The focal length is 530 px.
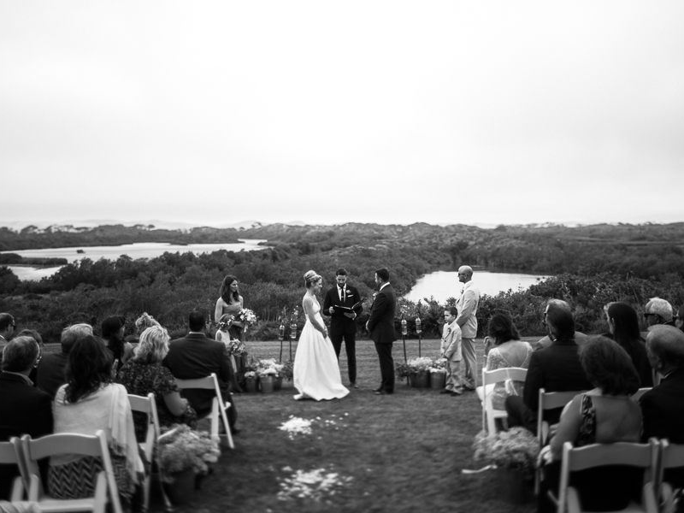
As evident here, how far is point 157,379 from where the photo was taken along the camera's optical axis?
4.79 m

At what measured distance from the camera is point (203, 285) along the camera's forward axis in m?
37.9

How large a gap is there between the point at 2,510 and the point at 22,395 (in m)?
1.32

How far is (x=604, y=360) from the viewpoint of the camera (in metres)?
3.33

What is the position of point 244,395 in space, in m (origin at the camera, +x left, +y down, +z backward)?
(1.46, 2.10, -8.05)

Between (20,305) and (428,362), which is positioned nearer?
(428,362)

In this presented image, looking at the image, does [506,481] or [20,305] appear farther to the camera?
[20,305]

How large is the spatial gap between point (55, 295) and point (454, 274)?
3770cm

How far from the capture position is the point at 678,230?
74760mm

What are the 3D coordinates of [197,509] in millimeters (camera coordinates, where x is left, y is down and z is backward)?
(1156, 2028, -4281)

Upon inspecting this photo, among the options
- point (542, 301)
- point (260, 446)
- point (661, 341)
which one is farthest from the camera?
point (542, 301)

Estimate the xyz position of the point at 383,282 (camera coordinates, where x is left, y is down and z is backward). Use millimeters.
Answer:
(-649, 409, -8324)

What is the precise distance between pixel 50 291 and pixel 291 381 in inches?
1485

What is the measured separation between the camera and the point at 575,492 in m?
3.25

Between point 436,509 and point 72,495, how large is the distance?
2.64 meters

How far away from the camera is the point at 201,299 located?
28.1 meters

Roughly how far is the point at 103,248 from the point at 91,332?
79.6m

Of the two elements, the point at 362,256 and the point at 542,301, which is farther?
the point at 362,256

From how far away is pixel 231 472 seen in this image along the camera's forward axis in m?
4.99

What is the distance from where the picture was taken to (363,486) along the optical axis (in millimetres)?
4639

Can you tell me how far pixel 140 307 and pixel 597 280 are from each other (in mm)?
19532

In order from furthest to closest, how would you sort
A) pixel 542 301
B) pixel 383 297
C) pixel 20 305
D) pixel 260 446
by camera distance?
pixel 20 305, pixel 542 301, pixel 383 297, pixel 260 446

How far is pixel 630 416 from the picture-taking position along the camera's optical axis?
3330mm
